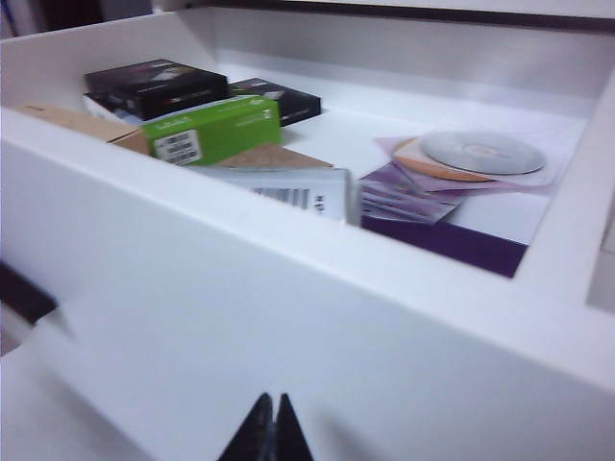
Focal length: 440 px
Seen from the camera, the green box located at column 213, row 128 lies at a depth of 42 cm.
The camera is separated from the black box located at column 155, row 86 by 43 cm.
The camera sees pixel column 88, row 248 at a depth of 16 cm.
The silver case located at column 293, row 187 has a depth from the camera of 22 cm.
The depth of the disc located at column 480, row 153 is 44 cm.
